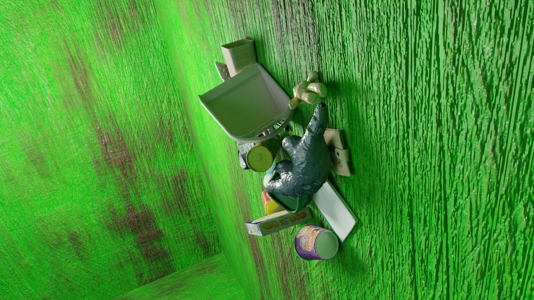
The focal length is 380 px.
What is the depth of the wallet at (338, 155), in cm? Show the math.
Edges: (332, 128), (344, 176)
Real span ≈ 11.6 cm
Apparent span = √((344 − 332)² + (176 − 128)²) = 49 px
Distance from the camera = focal length × real span / apparent span = 380 × 11.6 / 49 = 90.0 cm
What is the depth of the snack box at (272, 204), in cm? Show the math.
Edges: (263, 190), (271, 214)
Real span ≈ 9.2 cm
Apparent span = √((271 − 263)² + (214 − 190)²) = 25 px
Distance from the camera = focal length × real span / apparent span = 380 × 9.2 / 25 = 139.8 cm
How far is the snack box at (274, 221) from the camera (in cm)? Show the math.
Edges: (247, 231), (310, 210)
Real span ≈ 22.1 cm
Apparent span = √((310 − 247)² + (231 − 210)²) = 66 px
Distance from the camera = focal length × real span / apparent span = 380 × 22.1 / 66 = 127.2 cm
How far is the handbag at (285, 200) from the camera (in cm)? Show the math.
Edges: (269, 179), (308, 204)
Real span ≈ 13.3 cm
Apparent span = √((308 − 269)² + (204 − 179)²) = 46 px
Distance from the camera = focal length × real span / apparent span = 380 × 13.3 / 46 = 109.9 cm
